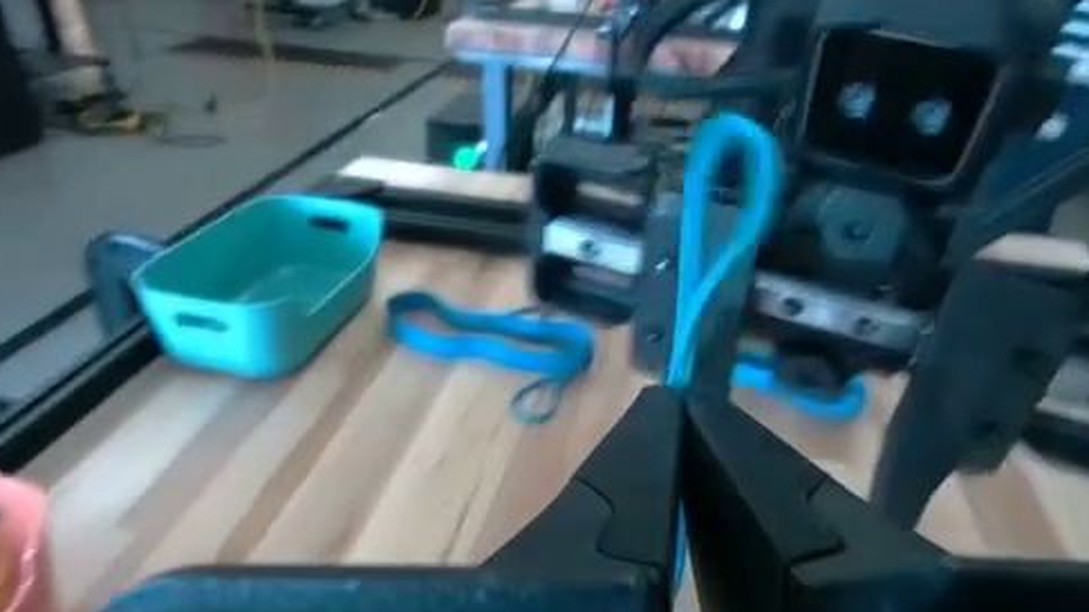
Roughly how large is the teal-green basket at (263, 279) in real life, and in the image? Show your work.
Actual span ≈ 16.1 cm
Edges: (163, 347), (381, 223)
Apparent span = √((381 − 163)² + (347 − 223)²) = 251 px
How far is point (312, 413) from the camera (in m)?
0.422
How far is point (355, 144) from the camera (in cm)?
329.2
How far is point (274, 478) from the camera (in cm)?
37.6
